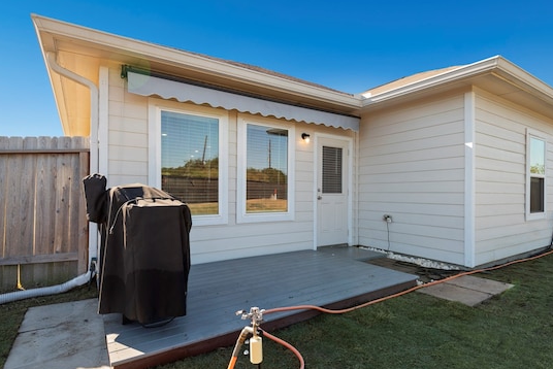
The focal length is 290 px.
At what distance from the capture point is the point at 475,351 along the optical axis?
1985 mm

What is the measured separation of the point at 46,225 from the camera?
11.4ft

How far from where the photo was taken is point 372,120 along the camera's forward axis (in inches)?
213

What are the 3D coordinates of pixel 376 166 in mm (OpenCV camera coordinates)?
(1901, -348, 5367)

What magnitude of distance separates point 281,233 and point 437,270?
242 cm

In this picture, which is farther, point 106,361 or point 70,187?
point 70,187

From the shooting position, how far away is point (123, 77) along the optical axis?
3519 millimetres

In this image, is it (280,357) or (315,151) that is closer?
(280,357)

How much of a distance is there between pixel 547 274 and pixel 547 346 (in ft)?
8.38

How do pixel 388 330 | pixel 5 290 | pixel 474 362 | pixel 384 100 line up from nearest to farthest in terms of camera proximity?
pixel 474 362 → pixel 388 330 → pixel 5 290 → pixel 384 100

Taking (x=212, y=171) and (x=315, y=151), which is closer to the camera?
(x=212, y=171)

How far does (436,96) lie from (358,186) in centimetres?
211

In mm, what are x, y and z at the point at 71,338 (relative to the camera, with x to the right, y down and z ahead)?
(-1588, 1200, 2352)

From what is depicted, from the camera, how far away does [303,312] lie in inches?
99.4

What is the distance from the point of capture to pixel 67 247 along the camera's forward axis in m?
3.52

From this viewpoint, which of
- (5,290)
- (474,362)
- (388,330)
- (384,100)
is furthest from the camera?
(384,100)

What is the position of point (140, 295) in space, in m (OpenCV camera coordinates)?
(-0.87, 0.72, 1.92)

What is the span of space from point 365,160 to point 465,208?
78.8 inches

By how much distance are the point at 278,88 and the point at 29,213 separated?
3401mm

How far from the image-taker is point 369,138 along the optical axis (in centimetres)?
549

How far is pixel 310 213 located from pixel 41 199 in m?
3.69

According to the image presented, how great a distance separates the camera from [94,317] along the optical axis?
106 inches

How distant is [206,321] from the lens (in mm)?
2294
